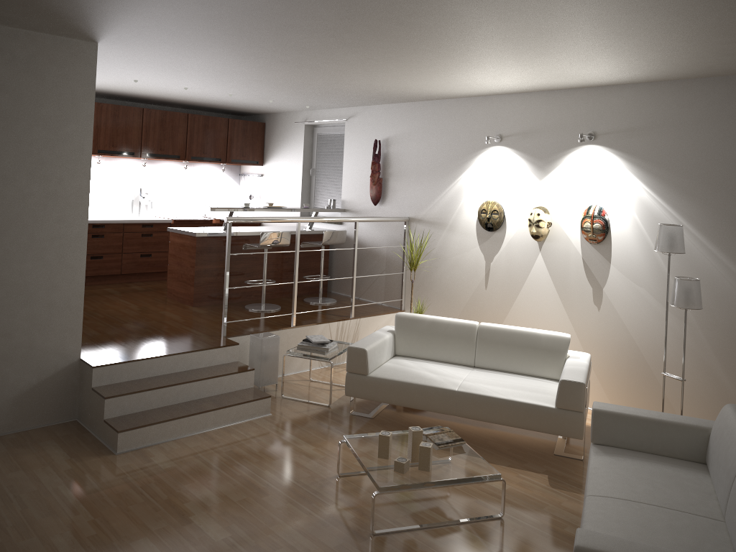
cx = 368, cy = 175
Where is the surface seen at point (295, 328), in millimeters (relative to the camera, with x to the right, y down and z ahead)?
(-692, 1465, 6032)

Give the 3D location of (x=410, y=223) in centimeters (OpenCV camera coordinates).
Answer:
(48, 55, 706)

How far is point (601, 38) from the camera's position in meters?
3.82

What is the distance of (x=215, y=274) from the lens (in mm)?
6860

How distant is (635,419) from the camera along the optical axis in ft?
12.0

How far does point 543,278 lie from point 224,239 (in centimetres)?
340

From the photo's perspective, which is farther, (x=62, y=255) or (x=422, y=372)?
(x=422, y=372)

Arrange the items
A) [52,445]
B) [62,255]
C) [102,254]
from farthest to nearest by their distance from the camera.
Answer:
[102,254] > [62,255] > [52,445]

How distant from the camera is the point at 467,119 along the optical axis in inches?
258

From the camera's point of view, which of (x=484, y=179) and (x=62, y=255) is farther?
(x=484, y=179)

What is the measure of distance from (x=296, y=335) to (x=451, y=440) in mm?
2456

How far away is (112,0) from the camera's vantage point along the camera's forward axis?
11.5ft

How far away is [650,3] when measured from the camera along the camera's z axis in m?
3.09

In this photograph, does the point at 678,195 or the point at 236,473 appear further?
the point at 678,195

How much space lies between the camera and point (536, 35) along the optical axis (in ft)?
12.6

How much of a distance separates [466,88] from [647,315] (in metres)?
2.52

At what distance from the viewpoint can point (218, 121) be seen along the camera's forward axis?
8725mm

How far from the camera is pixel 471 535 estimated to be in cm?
336

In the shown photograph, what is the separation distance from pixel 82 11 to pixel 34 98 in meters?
1.00

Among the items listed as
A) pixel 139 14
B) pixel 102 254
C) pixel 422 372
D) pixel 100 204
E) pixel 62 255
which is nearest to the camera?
pixel 139 14

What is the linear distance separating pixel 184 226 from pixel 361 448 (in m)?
5.30

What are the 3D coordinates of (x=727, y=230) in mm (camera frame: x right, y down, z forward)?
(2692, 412, 4710)

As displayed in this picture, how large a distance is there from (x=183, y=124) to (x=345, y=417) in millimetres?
4846
